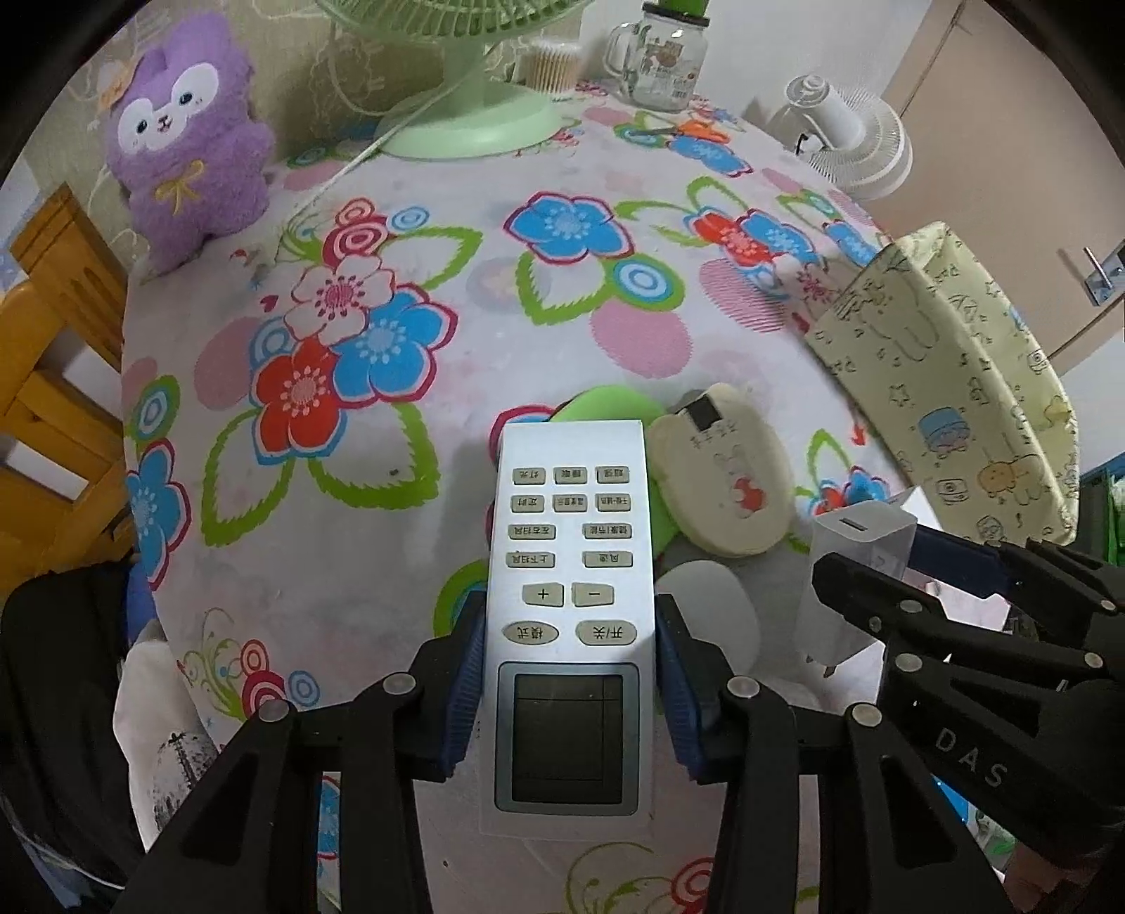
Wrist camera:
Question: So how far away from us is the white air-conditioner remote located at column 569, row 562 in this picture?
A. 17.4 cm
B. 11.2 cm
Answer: B

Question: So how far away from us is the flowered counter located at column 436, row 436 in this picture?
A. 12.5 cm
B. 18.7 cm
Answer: B

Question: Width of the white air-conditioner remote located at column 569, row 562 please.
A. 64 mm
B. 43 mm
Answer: B

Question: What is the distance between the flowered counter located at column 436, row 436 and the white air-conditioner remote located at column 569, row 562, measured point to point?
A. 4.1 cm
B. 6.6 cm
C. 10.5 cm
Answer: C

